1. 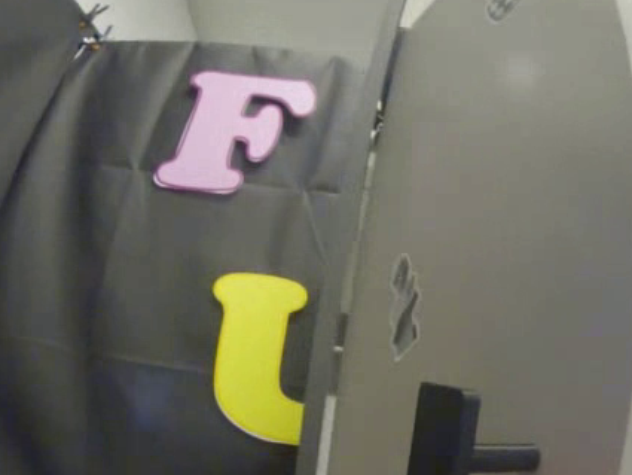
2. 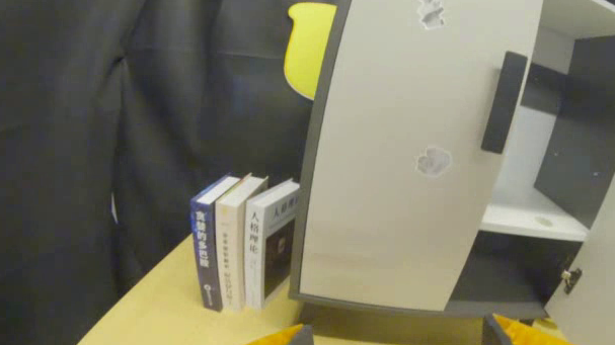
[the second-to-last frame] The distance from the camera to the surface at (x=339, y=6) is 2142 millimetres.
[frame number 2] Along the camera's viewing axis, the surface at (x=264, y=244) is 565 millimetres out.
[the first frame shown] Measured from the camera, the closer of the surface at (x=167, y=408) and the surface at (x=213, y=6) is the surface at (x=167, y=408).
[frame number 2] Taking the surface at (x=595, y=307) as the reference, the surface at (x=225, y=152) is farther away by 590 millimetres.
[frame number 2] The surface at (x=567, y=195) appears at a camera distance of 500 millimetres.
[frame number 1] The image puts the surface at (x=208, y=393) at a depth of 734 millimetres.
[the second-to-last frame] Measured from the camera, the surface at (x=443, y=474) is 104 millimetres away.
